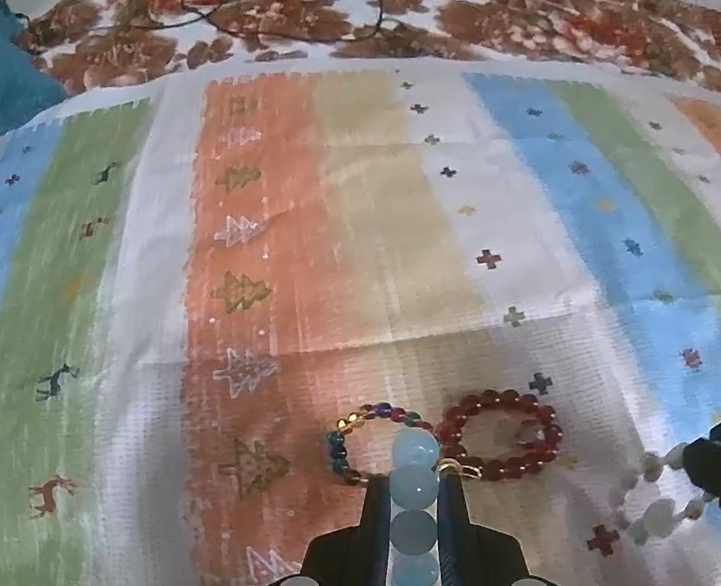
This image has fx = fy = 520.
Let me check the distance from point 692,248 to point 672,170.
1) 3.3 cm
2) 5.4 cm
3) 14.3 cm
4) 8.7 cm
3
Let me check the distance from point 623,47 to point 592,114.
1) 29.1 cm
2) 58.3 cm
1
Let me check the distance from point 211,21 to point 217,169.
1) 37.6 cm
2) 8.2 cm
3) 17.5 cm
1
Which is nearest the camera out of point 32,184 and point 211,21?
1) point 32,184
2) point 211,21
1
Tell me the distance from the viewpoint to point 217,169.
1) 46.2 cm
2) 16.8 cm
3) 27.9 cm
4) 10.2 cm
1
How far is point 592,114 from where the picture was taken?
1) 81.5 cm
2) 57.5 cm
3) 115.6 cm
2
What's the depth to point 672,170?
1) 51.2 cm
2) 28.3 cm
1
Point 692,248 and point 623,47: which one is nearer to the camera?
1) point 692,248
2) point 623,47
1
